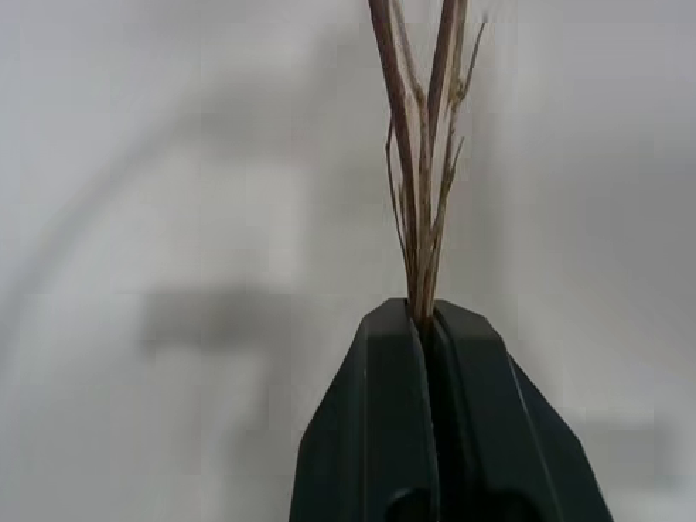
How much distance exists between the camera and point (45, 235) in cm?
14.6

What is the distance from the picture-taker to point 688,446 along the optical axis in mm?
114

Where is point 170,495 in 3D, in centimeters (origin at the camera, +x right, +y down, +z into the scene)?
(-3.8, 5.1, 12.1)

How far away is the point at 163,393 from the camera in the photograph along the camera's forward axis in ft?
0.428

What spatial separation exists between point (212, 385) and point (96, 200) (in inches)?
2.30

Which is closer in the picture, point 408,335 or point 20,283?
point 408,335

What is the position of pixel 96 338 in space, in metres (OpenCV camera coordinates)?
(-0.060, 0.019, 0.136)

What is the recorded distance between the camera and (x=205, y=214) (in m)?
0.145

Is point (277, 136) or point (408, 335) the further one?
point (277, 136)

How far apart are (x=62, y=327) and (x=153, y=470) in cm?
4.2

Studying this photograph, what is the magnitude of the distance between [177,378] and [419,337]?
73mm

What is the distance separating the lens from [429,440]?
0.203ft

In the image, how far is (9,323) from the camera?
5.47 inches

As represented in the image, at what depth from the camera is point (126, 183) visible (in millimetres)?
149

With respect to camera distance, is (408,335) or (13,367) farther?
(13,367)

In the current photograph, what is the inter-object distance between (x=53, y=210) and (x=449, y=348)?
0.118 metres

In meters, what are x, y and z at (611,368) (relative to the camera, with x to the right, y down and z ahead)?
(0.060, 0.024, 0.122)

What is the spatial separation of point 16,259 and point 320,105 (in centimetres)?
8.6

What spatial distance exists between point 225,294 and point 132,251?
0.089ft

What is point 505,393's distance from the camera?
68 mm

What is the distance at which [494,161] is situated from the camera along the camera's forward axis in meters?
0.139
